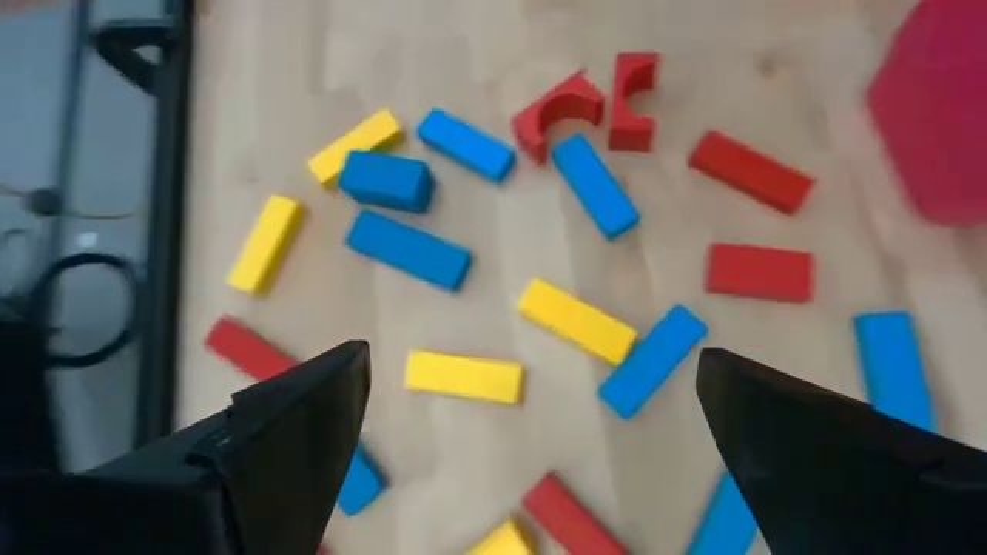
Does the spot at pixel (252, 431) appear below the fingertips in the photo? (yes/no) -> Yes.
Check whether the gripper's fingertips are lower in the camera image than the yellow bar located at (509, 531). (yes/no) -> No.
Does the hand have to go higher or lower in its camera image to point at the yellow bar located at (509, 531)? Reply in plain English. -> Down.
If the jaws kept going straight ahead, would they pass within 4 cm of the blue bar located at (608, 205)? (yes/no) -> no
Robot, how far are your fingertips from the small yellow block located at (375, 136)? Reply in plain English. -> I'd put it at 31.7 cm.
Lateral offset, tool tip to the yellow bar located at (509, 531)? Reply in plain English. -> I'd say 0.4 cm to the left.
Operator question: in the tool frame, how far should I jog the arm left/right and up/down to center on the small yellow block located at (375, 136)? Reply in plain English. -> It's 10.4 cm to the left and 3.1 cm up in the gripper's frame.
